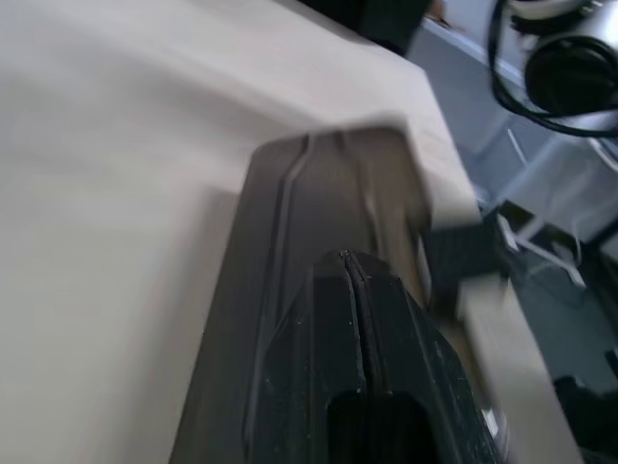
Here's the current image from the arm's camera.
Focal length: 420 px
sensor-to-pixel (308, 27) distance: 53 cm
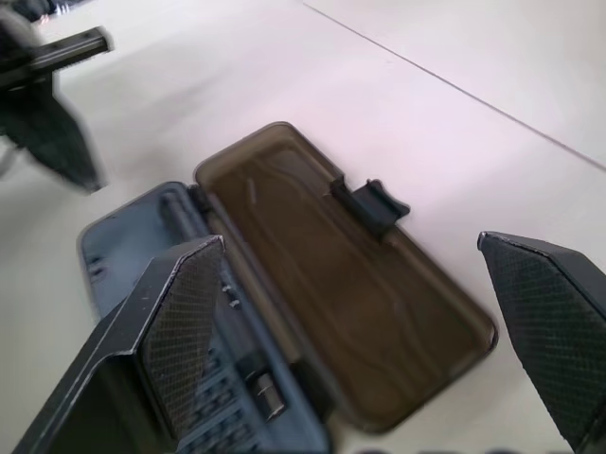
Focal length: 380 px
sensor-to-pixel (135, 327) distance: 6 cm
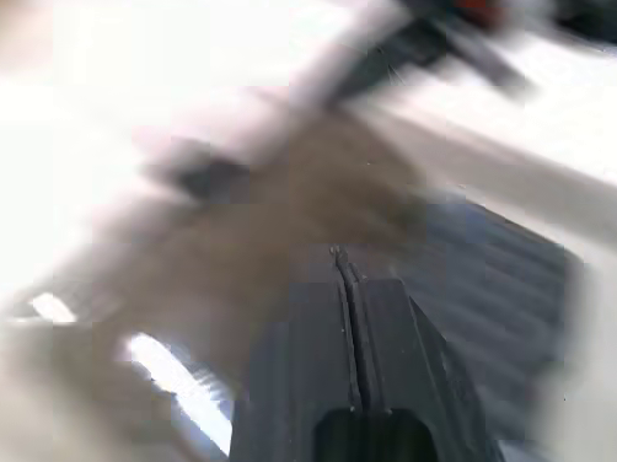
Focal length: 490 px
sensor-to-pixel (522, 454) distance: 18 cm
